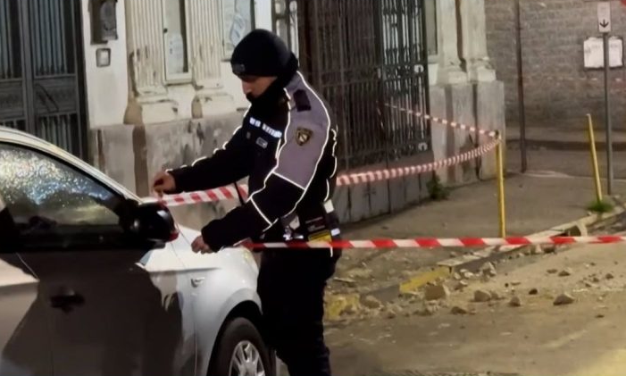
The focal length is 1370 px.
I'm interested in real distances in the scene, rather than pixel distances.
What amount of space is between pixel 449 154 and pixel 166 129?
5.98m

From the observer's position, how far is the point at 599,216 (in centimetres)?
1464

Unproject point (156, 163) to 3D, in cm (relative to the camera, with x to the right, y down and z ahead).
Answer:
(-143, -22, 1248)

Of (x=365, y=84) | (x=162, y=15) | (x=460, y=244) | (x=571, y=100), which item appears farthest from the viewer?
(x=571, y=100)

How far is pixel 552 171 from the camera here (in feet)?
64.4

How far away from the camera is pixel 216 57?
13529 mm

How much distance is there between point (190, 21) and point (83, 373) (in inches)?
328

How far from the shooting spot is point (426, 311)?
10.2m

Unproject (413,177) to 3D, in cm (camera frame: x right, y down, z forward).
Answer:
(119, -13, 1626)

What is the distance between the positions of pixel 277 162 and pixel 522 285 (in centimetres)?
580

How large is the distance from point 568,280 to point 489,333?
2206mm

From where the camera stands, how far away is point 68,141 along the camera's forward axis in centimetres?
1173

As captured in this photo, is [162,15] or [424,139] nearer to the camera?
[162,15]

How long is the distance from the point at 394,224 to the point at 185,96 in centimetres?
291

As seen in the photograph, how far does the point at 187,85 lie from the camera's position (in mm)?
13209

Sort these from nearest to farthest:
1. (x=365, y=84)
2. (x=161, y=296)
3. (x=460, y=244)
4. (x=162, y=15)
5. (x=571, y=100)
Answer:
(x=161, y=296) → (x=460, y=244) → (x=162, y=15) → (x=365, y=84) → (x=571, y=100)

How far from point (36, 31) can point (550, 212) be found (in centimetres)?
651

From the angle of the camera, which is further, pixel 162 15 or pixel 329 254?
pixel 162 15

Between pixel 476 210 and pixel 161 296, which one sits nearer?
pixel 161 296

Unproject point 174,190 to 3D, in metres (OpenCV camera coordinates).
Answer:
(-0.64, 0.01, 6.36)

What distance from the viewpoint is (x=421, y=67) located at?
1661cm

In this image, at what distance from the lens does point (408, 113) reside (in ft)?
53.7

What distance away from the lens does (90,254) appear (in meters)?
5.46
